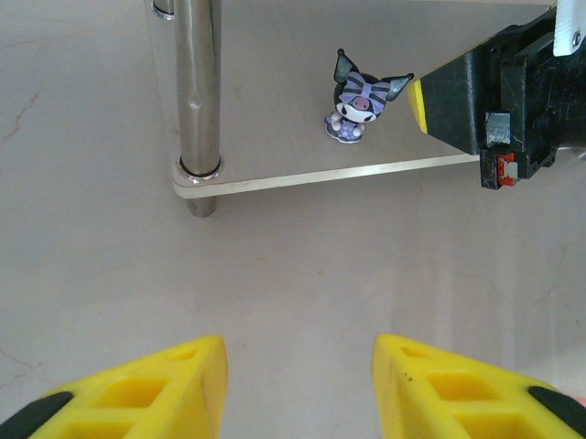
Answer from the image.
The shelf leg @ (197, 101) and pixel (268, 146) sit about 9.1 cm from each other.
The scene depth at the shelf leg @ (197, 101) is 17.9 cm.
In camera coordinates, pixel (316, 156) has a depth of 27.0 cm.
The scene depth at pixel (311, 128) is 28.1 cm.
